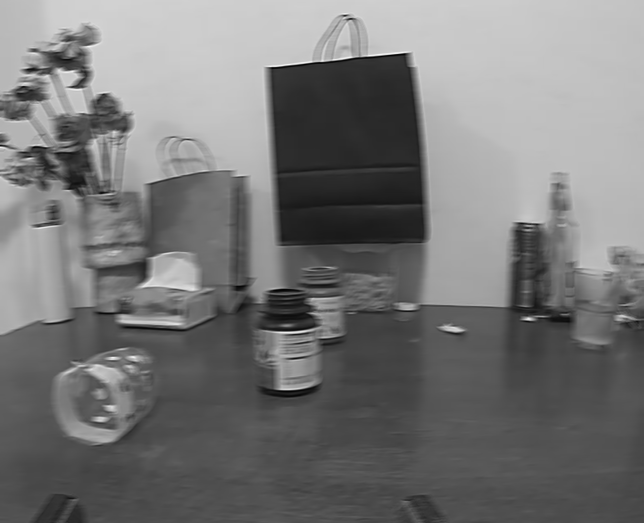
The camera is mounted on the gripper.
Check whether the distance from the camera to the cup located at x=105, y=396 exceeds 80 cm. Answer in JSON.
{"result": false}
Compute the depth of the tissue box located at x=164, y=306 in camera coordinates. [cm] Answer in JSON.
{"result_cm": 76.6}
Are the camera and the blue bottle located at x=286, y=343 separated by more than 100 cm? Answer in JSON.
{"result": false}
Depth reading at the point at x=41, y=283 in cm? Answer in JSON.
{"result_cm": 85.4}
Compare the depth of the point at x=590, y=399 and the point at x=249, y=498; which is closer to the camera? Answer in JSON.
{"result": "point at x=249, y=498"}
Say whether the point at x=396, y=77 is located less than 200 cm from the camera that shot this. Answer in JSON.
{"result": true}
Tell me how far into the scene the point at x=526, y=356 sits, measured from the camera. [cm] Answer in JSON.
{"result_cm": 62.3}
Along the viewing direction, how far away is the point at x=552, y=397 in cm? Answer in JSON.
{"result_cm": 47.1}
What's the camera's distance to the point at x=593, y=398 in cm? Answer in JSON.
{"result_cm": 46.7}
